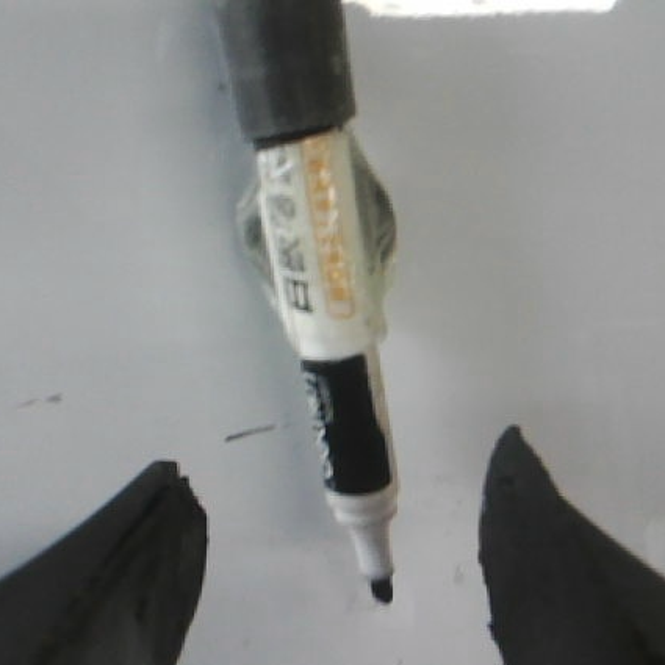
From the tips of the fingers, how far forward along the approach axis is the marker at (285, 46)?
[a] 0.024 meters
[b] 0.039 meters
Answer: a
